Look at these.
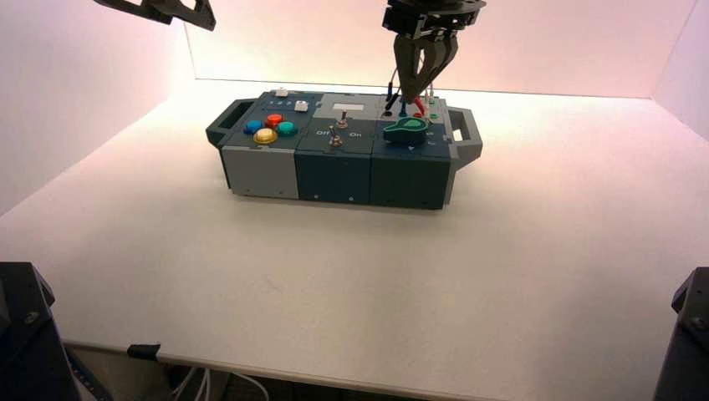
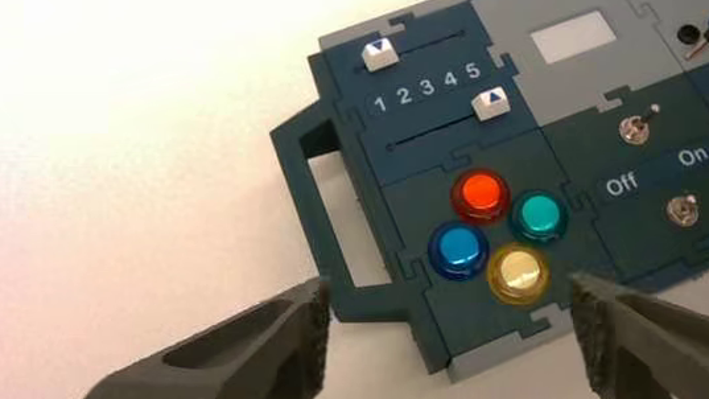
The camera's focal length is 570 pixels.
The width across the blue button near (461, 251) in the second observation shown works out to 3.1 centimeters.
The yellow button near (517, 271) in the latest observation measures 3.3 centimeters across.
